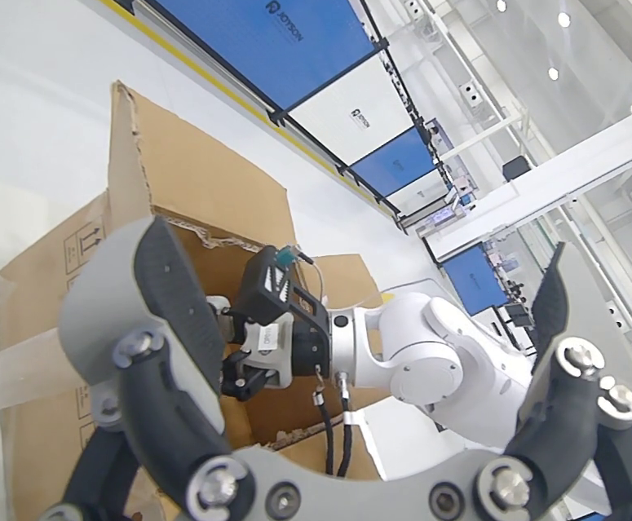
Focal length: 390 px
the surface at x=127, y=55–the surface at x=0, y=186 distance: 1.76 m
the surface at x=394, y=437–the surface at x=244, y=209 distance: 2.31 m
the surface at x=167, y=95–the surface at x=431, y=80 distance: 5.99 m
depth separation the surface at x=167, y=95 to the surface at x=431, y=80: 4.67 m
